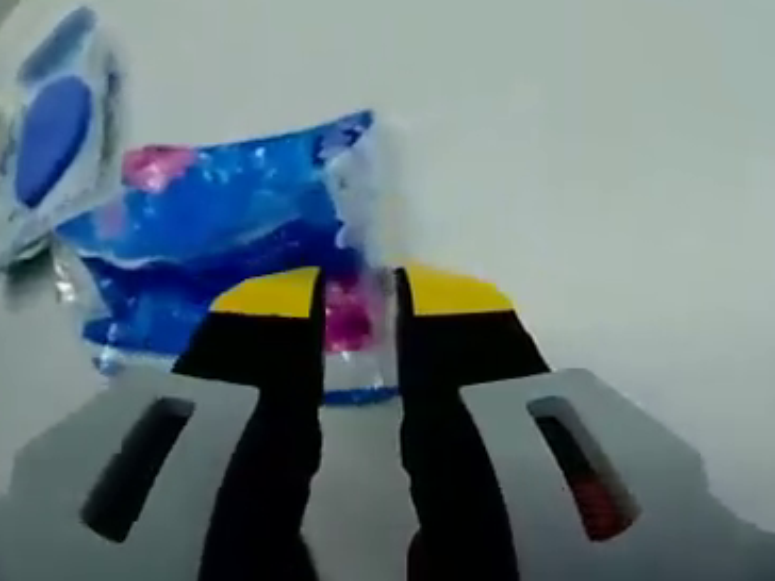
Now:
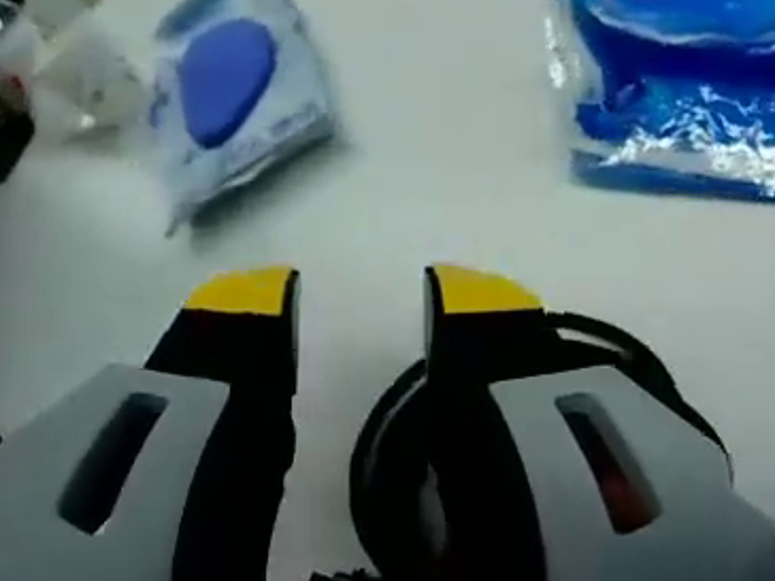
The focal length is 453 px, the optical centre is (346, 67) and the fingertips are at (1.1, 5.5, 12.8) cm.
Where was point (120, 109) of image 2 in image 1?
out of view
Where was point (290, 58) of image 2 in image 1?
[94, 131]
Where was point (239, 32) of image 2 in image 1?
[70, 92]
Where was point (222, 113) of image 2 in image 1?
[39, 176]
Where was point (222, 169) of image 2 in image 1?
[19, 240]
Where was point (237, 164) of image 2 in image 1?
[28, 239]
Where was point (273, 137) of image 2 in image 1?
[54, 219]
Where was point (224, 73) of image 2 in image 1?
[49, 134]
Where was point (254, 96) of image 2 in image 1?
[63, 165]
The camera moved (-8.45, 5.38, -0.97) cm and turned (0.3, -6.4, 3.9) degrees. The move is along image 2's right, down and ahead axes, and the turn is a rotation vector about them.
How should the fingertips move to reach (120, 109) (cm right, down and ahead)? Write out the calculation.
In image 1: out of view, so can't triangulate
Estimated depth ≈ 31.6 cm
Right of the camera ≈ -17.4 cm
Down from the camera ≈ 3.2 cm
From the fingertips = (right, down, depth) - fingertips = (-17.4, 3.2, 31.6) - (1.1, 5.5, 12.8) = (-18.5, -2.3, 18.8) cm
Is that point where the fingertips would close? no
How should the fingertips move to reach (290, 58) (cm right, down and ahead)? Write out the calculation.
In image 1: (94, 131)
Lens distortion: too large to triangulate
Estimated depth ≈ 25.1 cm
Right of the camera = (x - centre x) * depth / focal length = (290 - 346) * 25.1 / 453 = -3.1 cm
Down from the camera = (y - centre y) * depth / focal length = (58 - 67) * 25.1 / 453 = -0.5 cm
From the fingertips = (right, down, depth) - fingertips = (-3.1, -0.5, 25.1) - (1.1, 5.5, 12.8) = (-4.2, -6.0, 12.3) cm
Is that point where the fingertips would close? no
